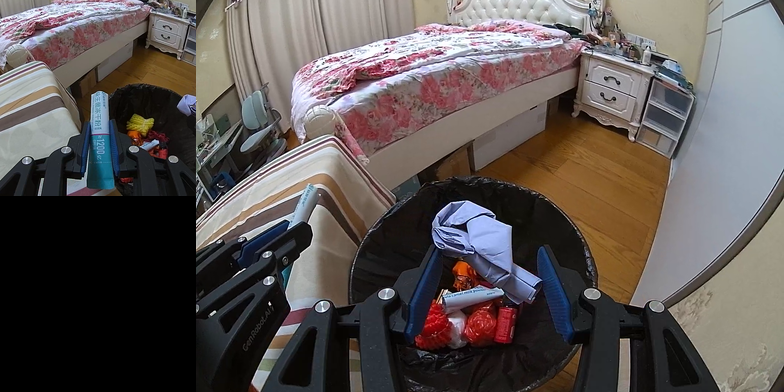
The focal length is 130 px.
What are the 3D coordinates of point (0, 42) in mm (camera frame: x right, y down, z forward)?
(-477, -265, 450)

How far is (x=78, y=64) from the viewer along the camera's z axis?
79.6 cm

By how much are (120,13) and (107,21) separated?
23.0 centimetres

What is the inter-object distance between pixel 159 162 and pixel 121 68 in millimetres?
1337

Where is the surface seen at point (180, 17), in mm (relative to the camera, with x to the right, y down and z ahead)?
(1054, -1007, 1153)

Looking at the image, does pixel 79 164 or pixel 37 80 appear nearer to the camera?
pixel 79 164

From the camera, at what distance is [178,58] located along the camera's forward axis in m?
1.420

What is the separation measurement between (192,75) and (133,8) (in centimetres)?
101.8

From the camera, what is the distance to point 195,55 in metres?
1.281

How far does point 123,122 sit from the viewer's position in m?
0.347

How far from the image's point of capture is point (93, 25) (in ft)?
2.361

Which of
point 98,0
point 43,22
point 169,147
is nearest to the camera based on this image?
point 169,147

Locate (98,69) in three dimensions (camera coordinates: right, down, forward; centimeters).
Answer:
(0.0, -23.9, 108.1)

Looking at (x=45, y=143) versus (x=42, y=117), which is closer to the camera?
(x=45, y=143)

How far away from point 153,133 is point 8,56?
558mm

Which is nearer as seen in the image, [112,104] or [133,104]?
[112,104]

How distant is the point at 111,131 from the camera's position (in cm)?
10.4

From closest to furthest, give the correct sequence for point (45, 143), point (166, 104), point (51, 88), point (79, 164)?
point (79, 164) → point (45, 143) → point (51, 88) → point (166, 104)

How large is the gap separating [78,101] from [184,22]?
1.494m

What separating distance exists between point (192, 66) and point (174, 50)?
0.332 m

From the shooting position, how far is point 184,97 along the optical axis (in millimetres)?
142

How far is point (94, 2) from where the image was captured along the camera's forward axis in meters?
1.357

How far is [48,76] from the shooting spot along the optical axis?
0.856 ft
